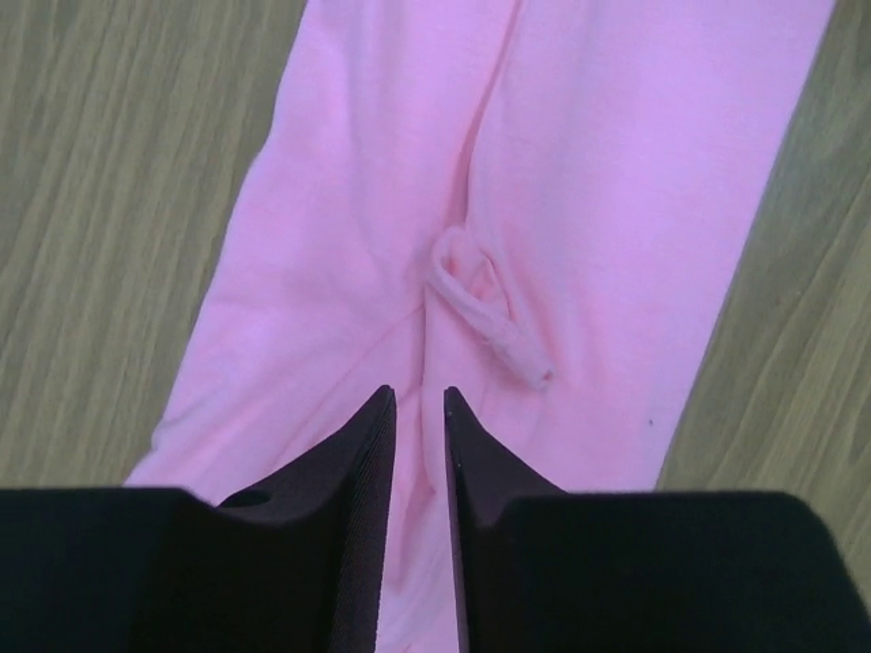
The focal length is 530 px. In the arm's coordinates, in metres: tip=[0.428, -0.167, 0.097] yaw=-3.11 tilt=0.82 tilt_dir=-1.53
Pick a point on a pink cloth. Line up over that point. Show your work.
Pink cloth: at (500, 196)
Where the gripper would land: (428, 363)
Offset right in the picture ≈ 0.030 m
Offset up in the picture ≈ 0.069 m
Picture right, in the arm's axes = (cos(yaw), sin(yaw)) = (cos(-3.11), sin(-3.11)) = (-1.000, -0.032)
Picture up, in the arm's axes = (-sin(yaw), cos(yaw)) = (0.032, -1.000)
Move = offset right × picture right + offset up × picture up = 0.030 × (-1.000, -0.032) + 0.069 × (0.032, -1.000) = (-0.028, -0.070) m
Goal = tip + move = (0.428, -0.167) + (-0.028, -0.070) = (0.400, -0.237) m
Length of the move = √((-0.028)² + (-0.070)²) = 0.075 m
Lined up before moving (within 0.02 m)? 0.075 ≥ 0.02, so no
